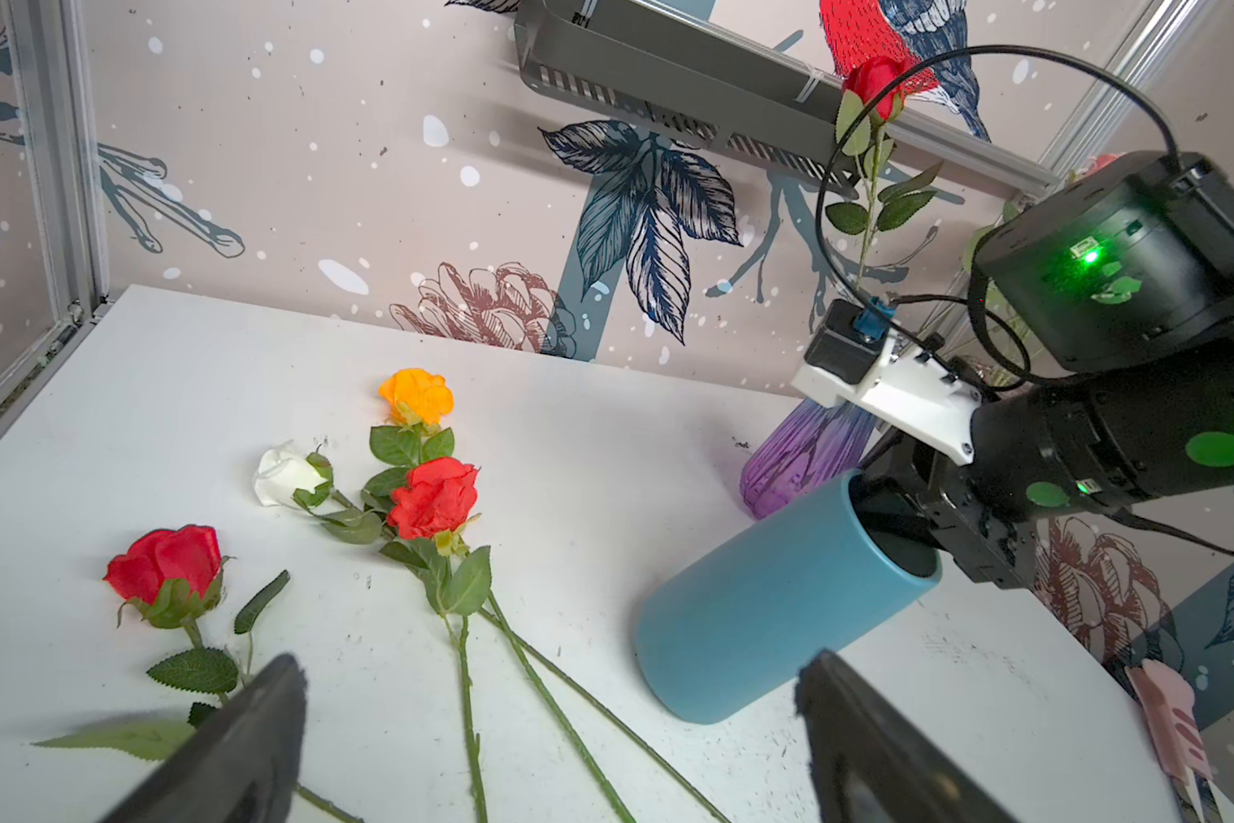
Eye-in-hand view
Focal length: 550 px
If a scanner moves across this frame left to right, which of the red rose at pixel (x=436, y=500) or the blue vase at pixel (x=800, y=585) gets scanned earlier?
the red rose
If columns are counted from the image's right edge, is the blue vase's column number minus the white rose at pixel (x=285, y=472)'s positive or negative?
negative
